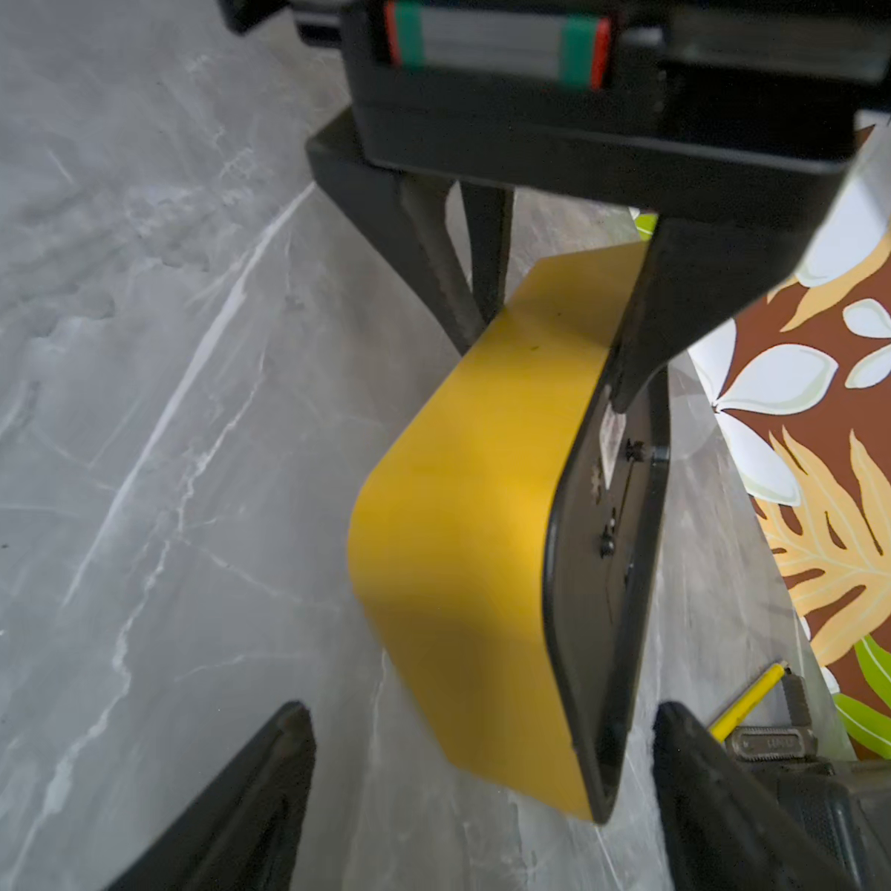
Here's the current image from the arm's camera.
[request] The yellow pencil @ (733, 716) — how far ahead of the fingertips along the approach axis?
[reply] about 0.15 meters
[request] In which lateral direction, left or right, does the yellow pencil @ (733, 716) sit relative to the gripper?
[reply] right
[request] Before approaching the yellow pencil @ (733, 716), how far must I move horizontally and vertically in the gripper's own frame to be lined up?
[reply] 0.16 meters right / 0.20 meters down
